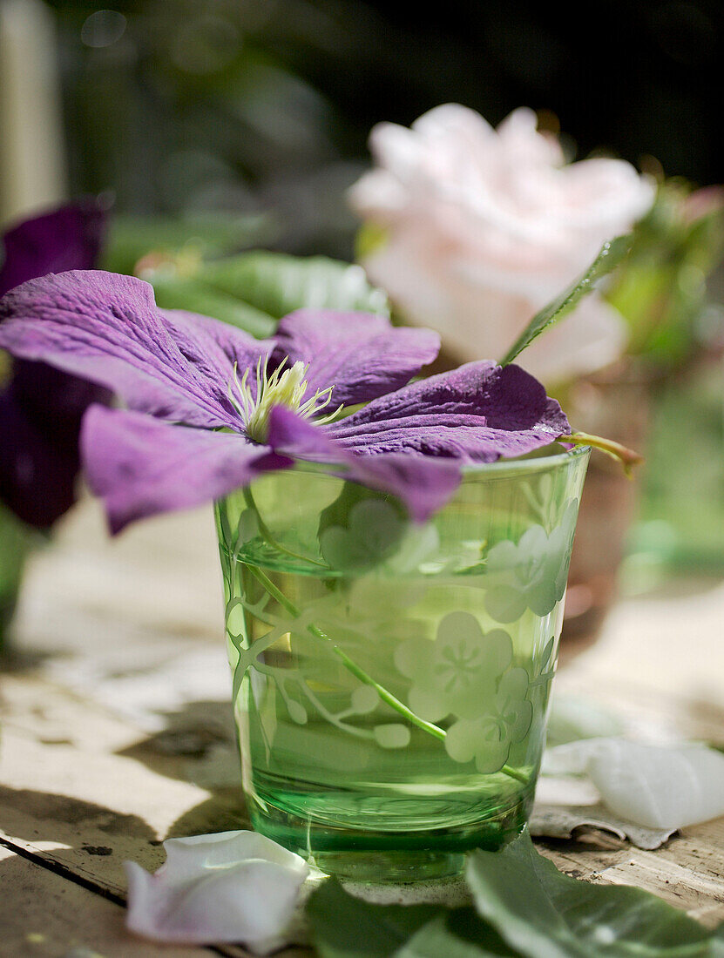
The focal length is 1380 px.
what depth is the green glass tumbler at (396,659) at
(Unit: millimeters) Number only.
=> 288
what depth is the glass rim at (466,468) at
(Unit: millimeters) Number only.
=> 278
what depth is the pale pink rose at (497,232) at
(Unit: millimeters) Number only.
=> 415
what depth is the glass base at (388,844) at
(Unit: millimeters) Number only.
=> 293
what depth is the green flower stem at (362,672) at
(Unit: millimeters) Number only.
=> 290
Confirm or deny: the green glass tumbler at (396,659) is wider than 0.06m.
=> yep
